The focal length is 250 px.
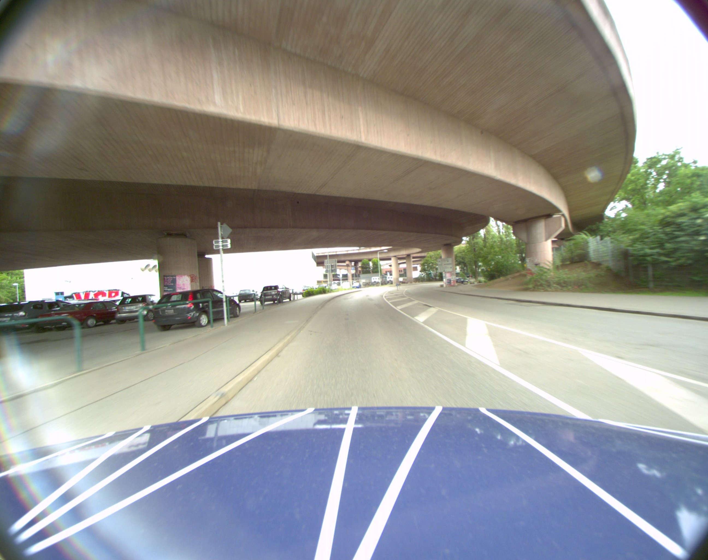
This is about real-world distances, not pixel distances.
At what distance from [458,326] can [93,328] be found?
59.0 feet

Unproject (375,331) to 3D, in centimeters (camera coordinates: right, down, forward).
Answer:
(66, 161, 815)

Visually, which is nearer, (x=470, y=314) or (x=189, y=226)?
(x=470, y=314)

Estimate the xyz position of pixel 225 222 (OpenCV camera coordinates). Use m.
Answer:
(-8.05, -3.69, 15.40)

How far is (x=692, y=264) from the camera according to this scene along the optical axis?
39.1 ft

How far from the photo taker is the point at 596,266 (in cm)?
2070

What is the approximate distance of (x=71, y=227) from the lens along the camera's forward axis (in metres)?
12.5

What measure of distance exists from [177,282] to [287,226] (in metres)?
7.34

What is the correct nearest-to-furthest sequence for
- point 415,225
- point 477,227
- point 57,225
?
point 57,225 → point 415,225 → point 477,227

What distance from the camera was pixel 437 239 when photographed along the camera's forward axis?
3342cm

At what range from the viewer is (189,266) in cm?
1471

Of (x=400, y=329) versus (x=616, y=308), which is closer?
(x=400, y=329)

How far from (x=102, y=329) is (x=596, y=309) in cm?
2334

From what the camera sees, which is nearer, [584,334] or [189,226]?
[584,334]

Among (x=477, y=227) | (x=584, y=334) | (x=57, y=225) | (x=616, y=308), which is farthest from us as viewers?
(x=477, y=227)

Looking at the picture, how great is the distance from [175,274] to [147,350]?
9.25 m

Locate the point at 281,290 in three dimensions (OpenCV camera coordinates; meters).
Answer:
(-5.91, 0.60, 19.84)

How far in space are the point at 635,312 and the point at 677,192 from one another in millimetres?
47326

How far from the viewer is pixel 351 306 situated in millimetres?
16492

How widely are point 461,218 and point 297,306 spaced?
2503 centimetres

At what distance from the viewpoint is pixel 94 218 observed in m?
12.9

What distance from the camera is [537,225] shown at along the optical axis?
22482mm

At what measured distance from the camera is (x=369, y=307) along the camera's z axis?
15.5 m
